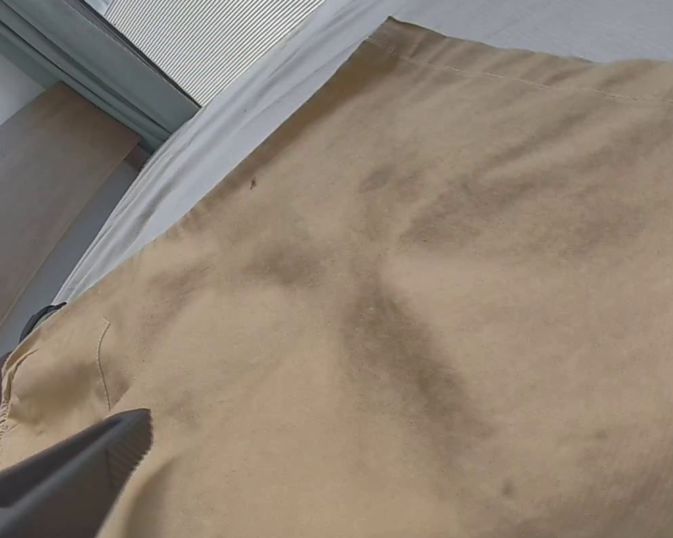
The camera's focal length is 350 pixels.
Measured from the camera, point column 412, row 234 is 0.091 meters away.
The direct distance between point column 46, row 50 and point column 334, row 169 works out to 1.331 meters.
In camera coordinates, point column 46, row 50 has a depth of 0.783 meters.
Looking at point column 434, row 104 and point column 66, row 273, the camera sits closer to point column 434, row 104.
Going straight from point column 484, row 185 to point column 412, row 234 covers 0.023 meters.
